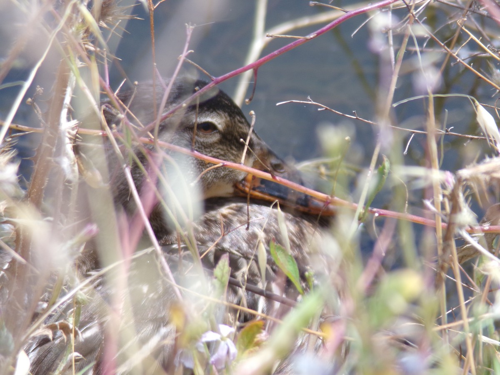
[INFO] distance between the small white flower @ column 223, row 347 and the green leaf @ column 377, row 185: 0.114 m
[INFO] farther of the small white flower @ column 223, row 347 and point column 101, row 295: Point column 101, row 295
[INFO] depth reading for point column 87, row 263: 0.520 m
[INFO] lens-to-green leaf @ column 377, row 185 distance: 0.397 m
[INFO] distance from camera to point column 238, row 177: 0.589 m
